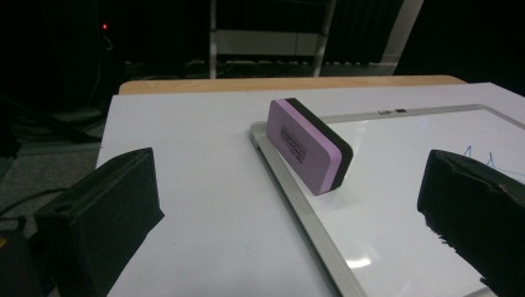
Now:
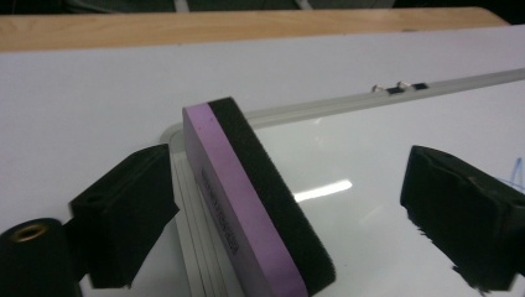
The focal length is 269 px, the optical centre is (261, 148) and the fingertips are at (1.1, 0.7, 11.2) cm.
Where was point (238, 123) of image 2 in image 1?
[301, 106]
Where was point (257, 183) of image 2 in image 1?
[316, 125]
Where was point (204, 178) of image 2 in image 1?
[283, 131]
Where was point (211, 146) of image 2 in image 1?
[290, 111]
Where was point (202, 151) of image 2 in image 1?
[284, 114]
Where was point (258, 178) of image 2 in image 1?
[316, 123]
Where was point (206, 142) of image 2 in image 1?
[287, 110]
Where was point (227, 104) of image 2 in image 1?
[293, 99]
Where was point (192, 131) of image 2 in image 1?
[277, 108]
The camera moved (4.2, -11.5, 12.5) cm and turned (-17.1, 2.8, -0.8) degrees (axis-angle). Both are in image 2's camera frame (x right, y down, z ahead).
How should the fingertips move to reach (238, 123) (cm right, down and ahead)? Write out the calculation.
In image 1: (301, 106)
Lens distortion: small
With the camera's turn undone = (301, 106) rotated by (17.1, -2.8, 0.8) degrees = (292, 18)
Parallax in y = 18 - 123 = -105 px
Pixels from centre = 18 - 148 = -130 px
Depth = (focal length * move down - pixels from centre * move ahead) / parallax = (269 * (-11.5) - (-130) * 12.5) / (-105) = (-3093.5 - (-1625)) / (-105) = -1468.5 / (-105) = 14.0 cm
Right of the camera = (x - centre x) * depth / focal length = (238 - 261) * 14.0 / 269 = -1.2 cm
Down from the camera = (y - centre y) * depth / focal length = (123 - 148) * 14.0 / 269 = -1.3 cm
From the fingertips = (right, down, depth) - fingertips = (-1.2, -1.3, 14.0) - (1.1, 0.7, 11.2) = (-2.3, -2.0, 2.8) cm
Between the fingers? no
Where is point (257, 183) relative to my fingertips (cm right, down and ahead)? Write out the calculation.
In image 1: (316, 125)
Lens distortion: small
With the camera's turn undone = (316, 125) rotated by (17.1, -2.8, 0.8) degrees = (307, 41)
Parallax in y = 41 - 183 = -142 px
Pixels from centre = 41 - 148 = -107 px
Depth = (focal length * move down - pixels from centre * move ahead) / parallax = (269 * (-11.5) - (-107) * 12.5) / (-142) = (-3093.5 - (-1337.5)) / (-142) = -1756 / (-142) = 12.4 cm
Right of the camera = (x - centre x) * depth / focal length = (257 - 261) * 12.4 / 269 = -0.2 cm
Down from the camera = (y - centre y) * depth / focal length = (183 - 148) * 12.4 / 269 = 1.6 cm
From the fingertips = (right, down, depth) - fingertips = (-0.2, 1.6, 12.4) - (1.1, 0.7, 11.2) = (-1.3, 0.9, 1.2) cm
Between the fingers? maybe
